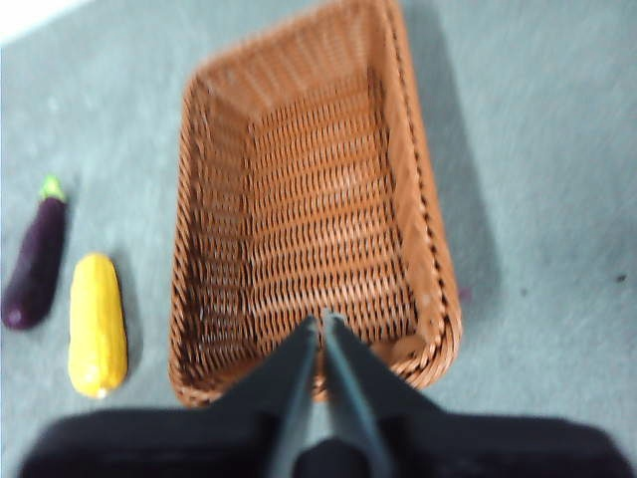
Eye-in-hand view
**Question:** distance pixel (307, 192) and pixel (174, 165)
Measure in centimetres. Answer in JSON.
**Answer:** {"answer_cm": 16.9}

**Question:** Of pixel (307, 192) and pixel (107, 172), which lies nearer to the camera? Answer in JSON.
**Answer:** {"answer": "pixel (307, 192)"}

**Question:** Find the distance between pixel (559, 46) and the camera. Measure in centimetres. Answer in JSON.
**Answer:** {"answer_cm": 32.3}

**Question:** What distance separates pixel (105, 180) from the camera (centimetres)? Answer in JSON.
**Answer:** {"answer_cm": 49.7}

